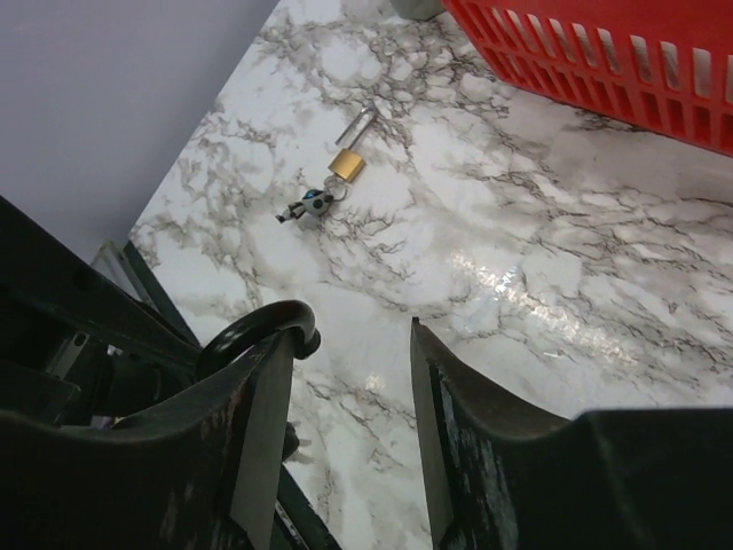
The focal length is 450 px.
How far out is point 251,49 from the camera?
628 mm

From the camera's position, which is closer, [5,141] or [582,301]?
[582,301]

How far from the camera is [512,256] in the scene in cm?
33.3

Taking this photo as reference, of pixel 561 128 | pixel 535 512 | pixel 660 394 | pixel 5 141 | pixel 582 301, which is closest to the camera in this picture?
pixel 535 512

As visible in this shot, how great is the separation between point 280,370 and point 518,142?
12.06 inches

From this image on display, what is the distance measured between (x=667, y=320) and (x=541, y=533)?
275mm

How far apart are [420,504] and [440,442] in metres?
0.261

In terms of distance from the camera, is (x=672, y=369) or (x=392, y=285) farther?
(x=392, y=285)

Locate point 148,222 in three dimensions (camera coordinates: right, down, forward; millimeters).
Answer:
(-314, -77, 634)

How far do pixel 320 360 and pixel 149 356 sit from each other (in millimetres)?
240

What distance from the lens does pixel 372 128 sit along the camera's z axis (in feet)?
1.479

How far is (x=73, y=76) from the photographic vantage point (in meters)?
0.548

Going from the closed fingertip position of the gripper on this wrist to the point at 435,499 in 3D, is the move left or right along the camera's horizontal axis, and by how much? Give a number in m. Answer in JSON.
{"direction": "right", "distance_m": 0.020}

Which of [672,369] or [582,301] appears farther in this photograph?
[582,301]

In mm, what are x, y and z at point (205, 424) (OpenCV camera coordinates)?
(-27, 24, 73)

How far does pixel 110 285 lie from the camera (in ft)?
0.521

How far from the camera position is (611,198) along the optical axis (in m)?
0.307

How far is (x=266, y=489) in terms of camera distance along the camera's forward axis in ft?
0.356

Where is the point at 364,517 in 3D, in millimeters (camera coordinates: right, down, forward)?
(-4, 179, 333)

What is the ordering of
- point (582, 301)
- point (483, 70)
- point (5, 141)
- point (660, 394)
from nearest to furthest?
point (660, 394), point (582, 301), point (483, 70), point (5, 141)

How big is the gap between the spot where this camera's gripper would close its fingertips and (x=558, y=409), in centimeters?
19.7

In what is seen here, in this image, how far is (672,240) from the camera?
11.02 inches

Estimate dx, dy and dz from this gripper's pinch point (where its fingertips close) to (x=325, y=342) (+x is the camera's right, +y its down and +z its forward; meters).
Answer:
(-0.033, 0.038, 0.253)

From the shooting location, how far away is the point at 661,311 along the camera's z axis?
0.272m

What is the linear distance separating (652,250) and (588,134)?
101 mm

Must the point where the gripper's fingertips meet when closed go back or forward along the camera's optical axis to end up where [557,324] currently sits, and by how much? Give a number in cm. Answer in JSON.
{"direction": "forward", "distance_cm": 15.3}

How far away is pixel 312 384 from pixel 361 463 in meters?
0.082
